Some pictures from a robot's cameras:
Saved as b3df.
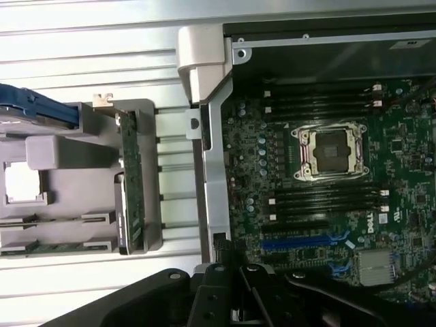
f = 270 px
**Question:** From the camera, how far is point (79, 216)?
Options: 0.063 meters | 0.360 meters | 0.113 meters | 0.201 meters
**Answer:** 0.360 meters

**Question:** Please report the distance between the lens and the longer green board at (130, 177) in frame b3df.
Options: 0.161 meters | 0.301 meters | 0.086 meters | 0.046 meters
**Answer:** 0.301 meters

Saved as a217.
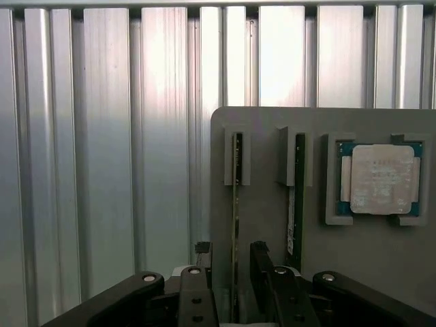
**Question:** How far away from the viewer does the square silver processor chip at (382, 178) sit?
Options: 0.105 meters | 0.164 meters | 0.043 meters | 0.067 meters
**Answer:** 0.164 meters

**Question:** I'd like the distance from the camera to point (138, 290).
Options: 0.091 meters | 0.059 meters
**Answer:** 0.091 meters

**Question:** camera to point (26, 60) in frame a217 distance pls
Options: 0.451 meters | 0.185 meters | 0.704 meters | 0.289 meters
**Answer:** 0.185 meters

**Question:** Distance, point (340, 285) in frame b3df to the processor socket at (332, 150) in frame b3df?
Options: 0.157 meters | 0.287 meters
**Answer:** 0.287 meters

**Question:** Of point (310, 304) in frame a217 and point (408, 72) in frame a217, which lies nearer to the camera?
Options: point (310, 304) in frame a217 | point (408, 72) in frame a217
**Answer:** point (310, 304) in frame a217

